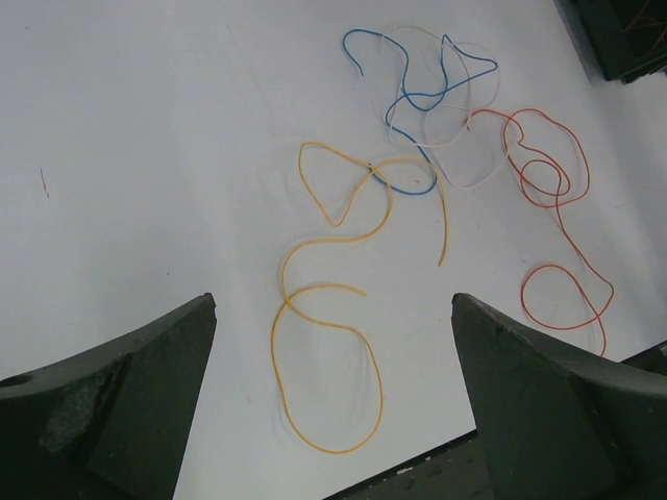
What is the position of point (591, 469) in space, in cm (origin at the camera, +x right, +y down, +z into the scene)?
(4.4, 3.7, 6.9)

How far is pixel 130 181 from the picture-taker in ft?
1.135

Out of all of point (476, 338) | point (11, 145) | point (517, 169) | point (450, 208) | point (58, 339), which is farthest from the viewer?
point (517, 169)

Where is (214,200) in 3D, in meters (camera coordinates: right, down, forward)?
(-0.109, -0.047, 0.362)

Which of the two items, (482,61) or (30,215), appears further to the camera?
(482,61)

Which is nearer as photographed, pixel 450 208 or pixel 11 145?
pixel 11 145

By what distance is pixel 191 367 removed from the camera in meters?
0.125

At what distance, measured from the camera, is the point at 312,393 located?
13.74 inches

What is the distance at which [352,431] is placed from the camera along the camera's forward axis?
1.152 feet

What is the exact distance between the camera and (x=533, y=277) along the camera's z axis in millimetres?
437

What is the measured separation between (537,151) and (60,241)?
49.4 cm

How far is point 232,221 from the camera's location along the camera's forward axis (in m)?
0.362

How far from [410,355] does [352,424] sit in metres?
0.081

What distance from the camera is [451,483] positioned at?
1.187ft

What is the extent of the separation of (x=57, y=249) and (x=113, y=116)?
125mm

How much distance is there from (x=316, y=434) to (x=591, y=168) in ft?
1.460

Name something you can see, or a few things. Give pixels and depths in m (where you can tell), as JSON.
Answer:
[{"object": "black compartmented bin", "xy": [625, 31], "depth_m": 0.499}, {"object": "whitish cable", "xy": [450, 131]}]

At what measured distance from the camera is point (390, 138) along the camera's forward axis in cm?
42.6
